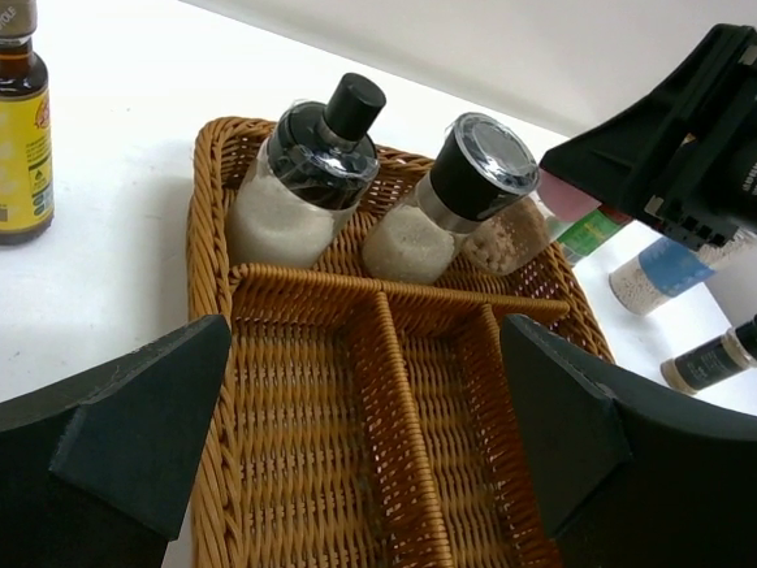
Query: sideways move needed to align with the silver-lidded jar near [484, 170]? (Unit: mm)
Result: Right: 65 mm
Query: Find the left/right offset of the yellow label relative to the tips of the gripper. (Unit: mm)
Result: Left: 155 mm
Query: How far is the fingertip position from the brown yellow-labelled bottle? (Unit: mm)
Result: 181 mm
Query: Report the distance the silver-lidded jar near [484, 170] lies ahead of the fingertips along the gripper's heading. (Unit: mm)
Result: 142 mm
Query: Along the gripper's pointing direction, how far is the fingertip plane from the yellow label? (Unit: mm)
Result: 104 mm
